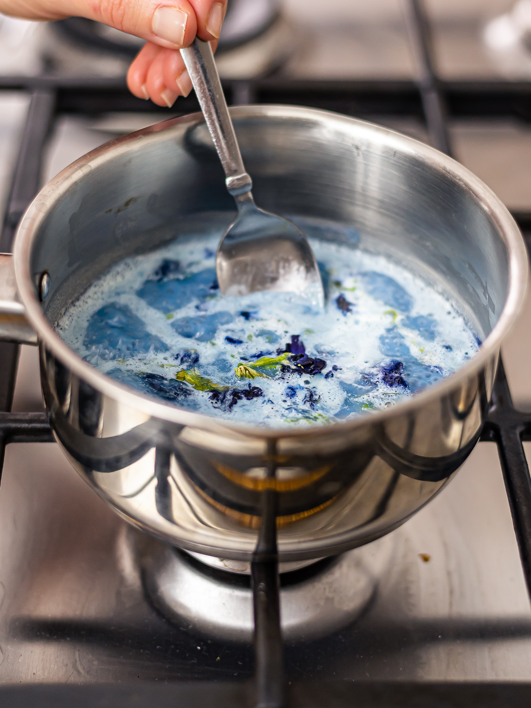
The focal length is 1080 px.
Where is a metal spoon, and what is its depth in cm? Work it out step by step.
Location: (253, 226)
Opposite edges: (191, 45), (280, 289)
Apparent size = √((280 − 191)² + (289 − 45)²) = 260 px
Real size ≈ 9.4 cm
Depth = focal length × real size / apparent size = 1080 × 9.4 / 260 = 39.0 cm
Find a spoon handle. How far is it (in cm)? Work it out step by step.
Location: (216, 113)
Opposite edges: (193, 41), (241, 192)
Apparent size = √((241 − 193)² + (192 − 41)²) = 158 px
Real size ≈ 5.2 cm
Depth = focal length × real size / apparent size = 1080 × 5.2 / 158 = 35.5 cm
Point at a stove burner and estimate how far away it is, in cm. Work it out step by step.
Location: (231, 591)
Opposite edges: (144, 587), (374, 591)
Apparent size = √((374 − 144)² + (591 − 587)²) = 230 px
Real size ≈ 7.1 cm
Depth = focal length × real size / apparent size = 1080 × 7.1 / 230 = 33.3 cm
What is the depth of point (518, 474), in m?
0.336
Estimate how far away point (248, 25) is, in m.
0.495
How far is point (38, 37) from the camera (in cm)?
50.3
